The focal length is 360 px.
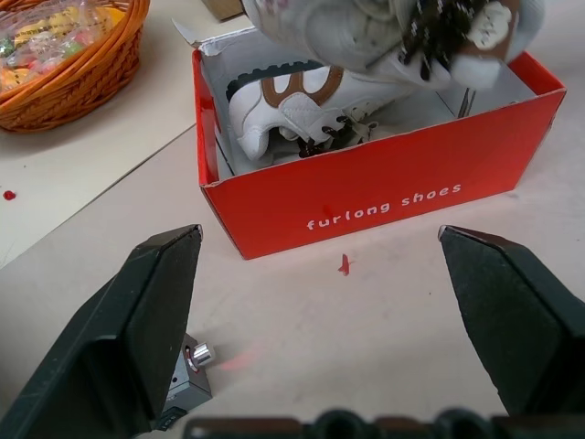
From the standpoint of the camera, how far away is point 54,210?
314 millimetres

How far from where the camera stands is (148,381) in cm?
6.7

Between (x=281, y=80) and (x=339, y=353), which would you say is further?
(x=281, y=80)

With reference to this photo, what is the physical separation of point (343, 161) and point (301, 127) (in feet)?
0.26

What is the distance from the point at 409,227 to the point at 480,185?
0.05 meters

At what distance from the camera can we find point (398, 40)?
152mm

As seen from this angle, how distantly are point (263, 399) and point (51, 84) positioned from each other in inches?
12.43

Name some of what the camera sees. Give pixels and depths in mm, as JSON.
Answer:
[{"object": "red shoebox", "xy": [385, 201], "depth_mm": 232}]

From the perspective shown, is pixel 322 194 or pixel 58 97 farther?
pixel 58 97

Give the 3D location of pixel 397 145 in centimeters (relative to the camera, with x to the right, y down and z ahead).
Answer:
(5.7, -4.0, 19.7)

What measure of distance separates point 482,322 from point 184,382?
0.490 ft

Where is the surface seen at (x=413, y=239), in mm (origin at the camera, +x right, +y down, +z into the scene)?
(80, 14, 238)

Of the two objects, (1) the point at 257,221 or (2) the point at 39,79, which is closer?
(1) the point at 257,221

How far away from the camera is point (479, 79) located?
15.1 centimetres

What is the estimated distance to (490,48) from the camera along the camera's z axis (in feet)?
0.46

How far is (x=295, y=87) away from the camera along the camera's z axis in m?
0.26

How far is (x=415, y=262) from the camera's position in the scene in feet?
0.75

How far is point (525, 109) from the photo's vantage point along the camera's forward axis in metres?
0.19
